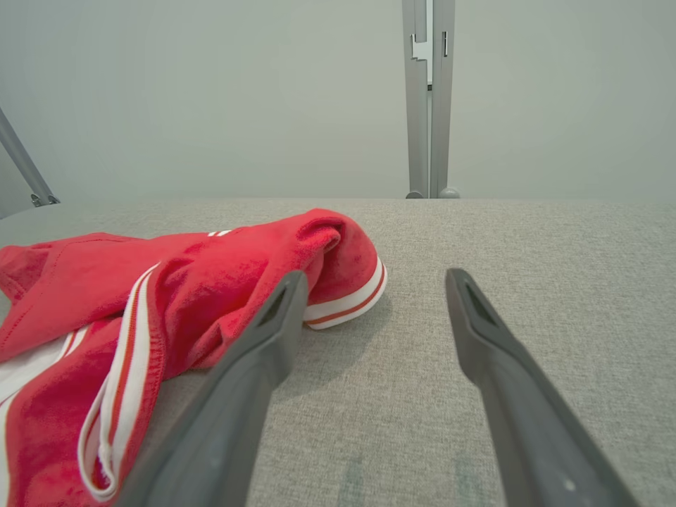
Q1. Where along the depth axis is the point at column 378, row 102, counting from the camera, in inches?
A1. 23.6 in

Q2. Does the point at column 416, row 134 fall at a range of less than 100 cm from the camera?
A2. yes

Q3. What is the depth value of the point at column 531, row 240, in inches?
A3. 10.8 in

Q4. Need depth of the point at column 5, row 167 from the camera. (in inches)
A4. 35.7 in

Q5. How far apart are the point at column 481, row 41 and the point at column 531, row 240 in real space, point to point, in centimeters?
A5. 39.2 cm

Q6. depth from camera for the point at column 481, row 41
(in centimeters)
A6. 50.5 cm

